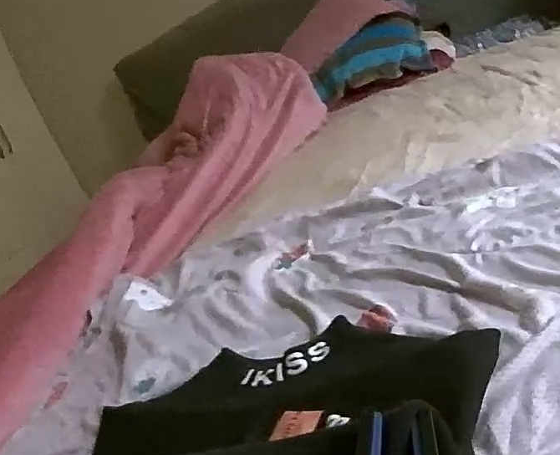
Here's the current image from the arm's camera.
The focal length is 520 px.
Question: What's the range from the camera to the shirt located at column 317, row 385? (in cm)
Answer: Looks like 40.8 centimetres.

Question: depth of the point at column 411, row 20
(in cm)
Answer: 168.4 centimetres, roughly.

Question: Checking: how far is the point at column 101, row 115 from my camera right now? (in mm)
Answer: The camera is 2741 millimetres from the point at column 101, row 115.

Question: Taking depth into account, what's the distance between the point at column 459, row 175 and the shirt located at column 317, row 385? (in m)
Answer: Roughly 0.384 metres in a straight line.

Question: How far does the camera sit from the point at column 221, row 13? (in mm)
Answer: Estimated at 2176 millimetres.

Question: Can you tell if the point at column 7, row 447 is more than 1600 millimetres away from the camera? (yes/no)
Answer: no

